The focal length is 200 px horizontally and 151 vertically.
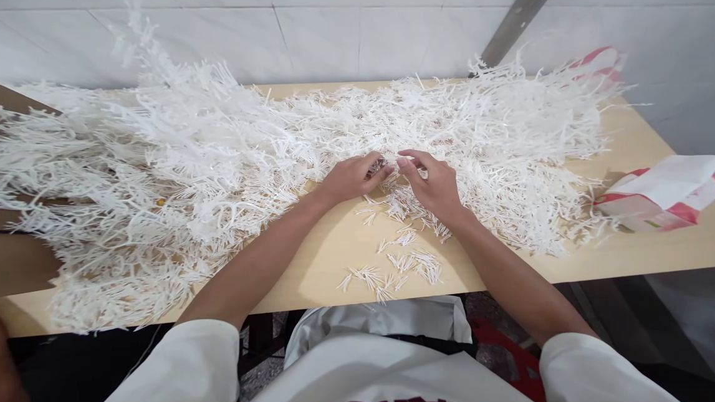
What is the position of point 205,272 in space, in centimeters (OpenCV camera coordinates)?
(-22.9, 14.2, 30.6)

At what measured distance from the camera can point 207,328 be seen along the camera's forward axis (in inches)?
8.29

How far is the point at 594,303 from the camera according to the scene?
3.421 ft

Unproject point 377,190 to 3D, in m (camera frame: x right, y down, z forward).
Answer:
(0.036, -0.025, 0.354)

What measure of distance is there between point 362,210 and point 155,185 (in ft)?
1.09

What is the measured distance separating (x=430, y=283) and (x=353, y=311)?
0.17 meters

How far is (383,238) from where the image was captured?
0.33 meters

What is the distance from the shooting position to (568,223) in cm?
34.6

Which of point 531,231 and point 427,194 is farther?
point 531,231

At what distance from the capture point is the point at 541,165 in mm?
371

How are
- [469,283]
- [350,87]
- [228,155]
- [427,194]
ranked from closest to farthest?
1. [228,155]
2. [427,194]
3. [469,283]
4. [350,87]

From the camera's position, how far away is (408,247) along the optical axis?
0.32 metres

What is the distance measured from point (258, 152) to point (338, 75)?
382mm

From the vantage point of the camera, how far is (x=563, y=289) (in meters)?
1.05

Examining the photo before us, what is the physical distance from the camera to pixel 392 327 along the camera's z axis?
34.2cm

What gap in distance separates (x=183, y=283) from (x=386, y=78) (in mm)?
668

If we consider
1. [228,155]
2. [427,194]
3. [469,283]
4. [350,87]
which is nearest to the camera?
[228,155]

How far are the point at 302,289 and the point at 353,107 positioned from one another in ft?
1.51

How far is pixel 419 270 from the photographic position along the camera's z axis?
308mm

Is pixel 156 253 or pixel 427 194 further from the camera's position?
pixel 156 253

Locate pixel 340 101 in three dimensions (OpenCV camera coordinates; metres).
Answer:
(-0.036, -0.290, 0.425)

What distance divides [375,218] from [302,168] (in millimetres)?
171

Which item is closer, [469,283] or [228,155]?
[228,155]
